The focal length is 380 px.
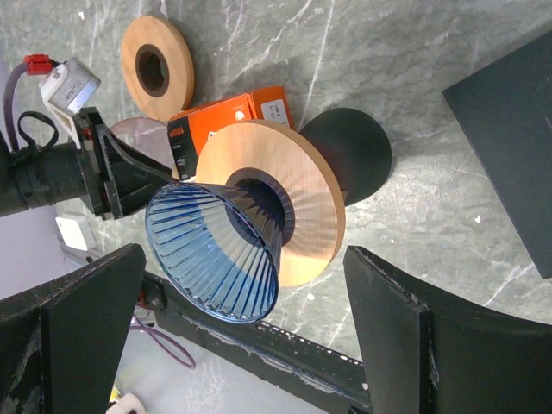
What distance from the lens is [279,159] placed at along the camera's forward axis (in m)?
0.232

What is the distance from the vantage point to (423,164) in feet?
1.079

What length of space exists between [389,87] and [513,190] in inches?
4.92

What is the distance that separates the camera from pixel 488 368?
0.058m

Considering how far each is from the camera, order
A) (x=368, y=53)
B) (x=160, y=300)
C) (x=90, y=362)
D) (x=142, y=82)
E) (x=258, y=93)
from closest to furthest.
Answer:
(x=90, y=362) < (x=368, y=53) < (x=258, y=93) < (x=142, y=82) < (x=160, y=300)

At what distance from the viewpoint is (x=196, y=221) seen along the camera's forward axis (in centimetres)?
24.2

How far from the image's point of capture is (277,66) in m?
0.373

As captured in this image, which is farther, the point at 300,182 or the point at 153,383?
the point at 153,383

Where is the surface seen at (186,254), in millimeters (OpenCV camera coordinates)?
(-59, 31, 244)

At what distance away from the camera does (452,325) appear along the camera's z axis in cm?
7.0

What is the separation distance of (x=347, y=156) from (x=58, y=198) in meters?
0.278

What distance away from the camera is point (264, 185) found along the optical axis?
0.819ft

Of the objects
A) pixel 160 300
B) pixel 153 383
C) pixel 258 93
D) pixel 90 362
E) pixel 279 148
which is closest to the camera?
pixel 90 362

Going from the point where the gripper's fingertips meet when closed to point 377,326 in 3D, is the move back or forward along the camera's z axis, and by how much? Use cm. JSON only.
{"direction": "back", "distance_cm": 3.8}

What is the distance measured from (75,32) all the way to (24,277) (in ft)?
1.931

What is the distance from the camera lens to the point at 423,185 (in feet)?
1.102

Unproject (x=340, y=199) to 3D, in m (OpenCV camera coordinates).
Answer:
(0.038, -0.004, 0.226)

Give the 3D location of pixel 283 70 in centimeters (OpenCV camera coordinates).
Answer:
(0.7, -13.5, 37.0)

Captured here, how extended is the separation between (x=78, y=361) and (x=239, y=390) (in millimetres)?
625

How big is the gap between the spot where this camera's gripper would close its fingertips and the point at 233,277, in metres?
0.102

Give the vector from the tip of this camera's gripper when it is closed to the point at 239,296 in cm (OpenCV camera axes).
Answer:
(-1.0, 3.8, 8.6)

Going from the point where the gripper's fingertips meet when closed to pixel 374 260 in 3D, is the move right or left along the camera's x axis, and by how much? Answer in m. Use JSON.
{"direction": "right", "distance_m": 0.045}

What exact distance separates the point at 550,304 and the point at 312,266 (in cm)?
21.3

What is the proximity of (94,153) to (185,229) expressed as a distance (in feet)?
0.551

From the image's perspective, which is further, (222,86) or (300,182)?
(222,86)

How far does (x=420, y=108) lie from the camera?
0.312m

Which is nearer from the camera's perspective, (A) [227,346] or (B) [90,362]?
(B) [90,362]
